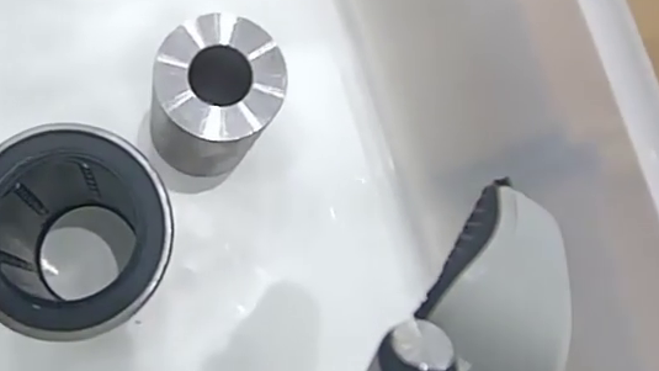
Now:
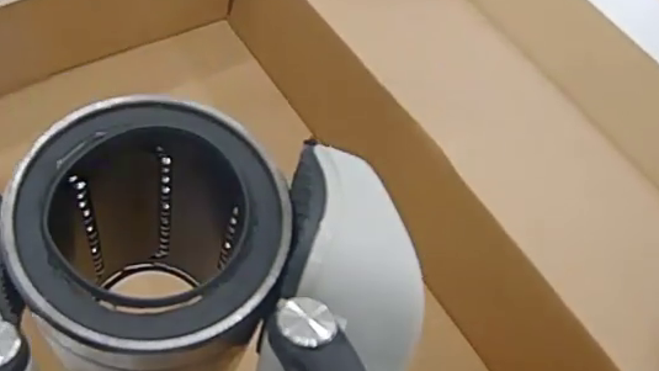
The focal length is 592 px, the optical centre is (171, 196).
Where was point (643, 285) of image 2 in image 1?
out of view
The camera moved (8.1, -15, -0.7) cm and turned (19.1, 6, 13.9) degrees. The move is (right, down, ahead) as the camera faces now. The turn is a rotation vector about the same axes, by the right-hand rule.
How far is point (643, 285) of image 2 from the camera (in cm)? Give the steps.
Match in image 1: out of view, so can't triangulate
Estimated depth ≈ 27.5 cm
